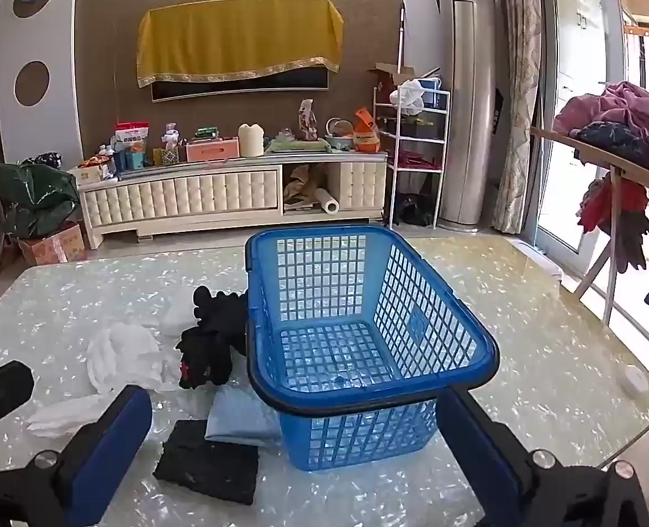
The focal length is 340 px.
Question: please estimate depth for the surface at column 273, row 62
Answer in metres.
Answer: ~1.605 metres

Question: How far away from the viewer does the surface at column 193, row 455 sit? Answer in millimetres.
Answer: ~240 millimetres

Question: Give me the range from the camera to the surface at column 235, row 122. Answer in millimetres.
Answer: ~1741 millimetres

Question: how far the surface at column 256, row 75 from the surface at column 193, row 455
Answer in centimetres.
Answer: ~184.2 centimetres

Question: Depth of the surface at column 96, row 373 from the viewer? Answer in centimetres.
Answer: ~30.0 centimetres

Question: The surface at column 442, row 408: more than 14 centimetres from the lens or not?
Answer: no

